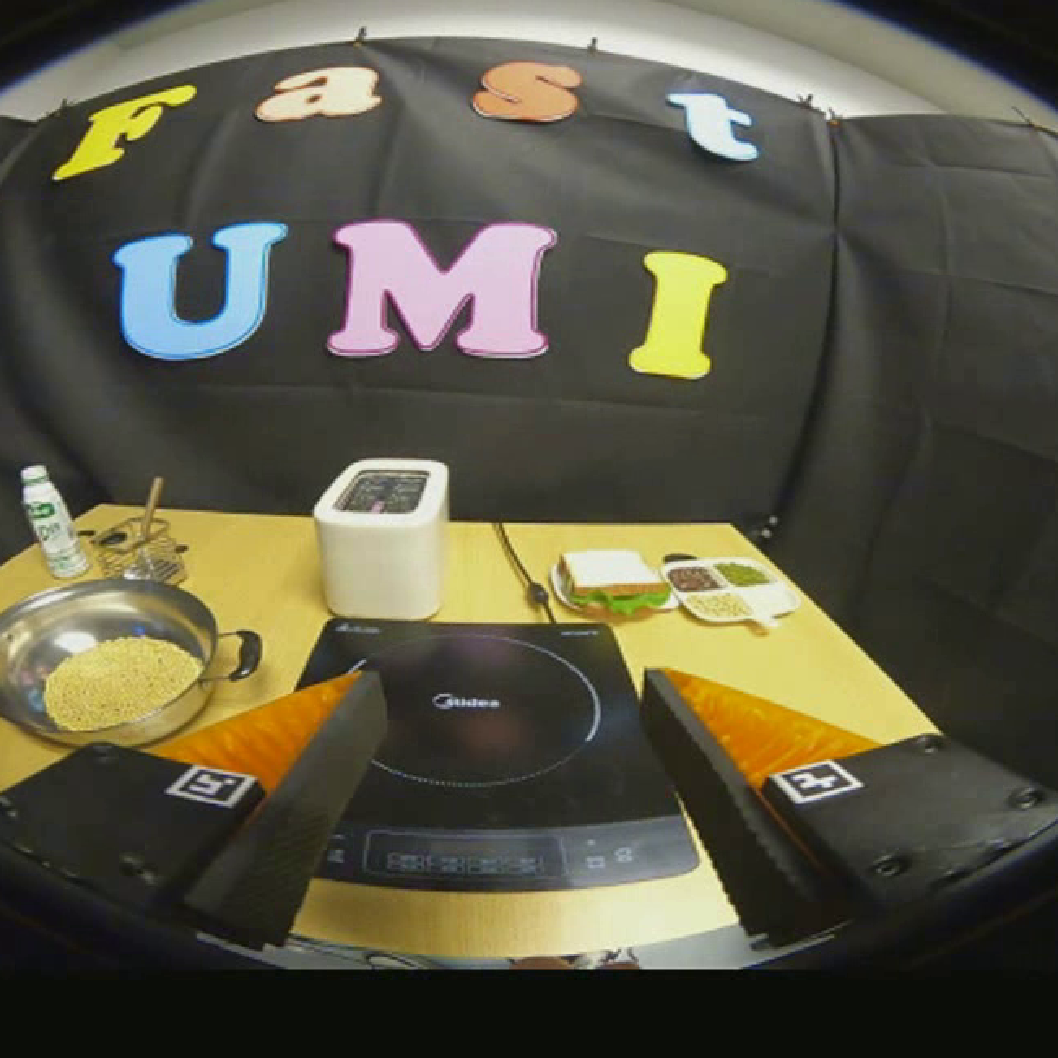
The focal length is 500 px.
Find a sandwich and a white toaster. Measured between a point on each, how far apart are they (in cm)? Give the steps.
Sandwich: pixel (607, 576), depth: about 52.6 cm
White toaster: pixel (382, 511), depth: about 46.1 cm
Offset in the image plane: about 24.0 cm
Depth offset = 52.6 - 46.1 = 6.5 cm
Distance = sqrt(offset in the image plane^2 + depth offset^2) = sqrt(24.0^2 + 6.5^2) = 24.9 cm
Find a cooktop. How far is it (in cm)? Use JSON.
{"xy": [512, 800], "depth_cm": 24.6}
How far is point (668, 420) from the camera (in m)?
0.836
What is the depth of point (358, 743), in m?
0.114
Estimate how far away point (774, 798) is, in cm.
6.4
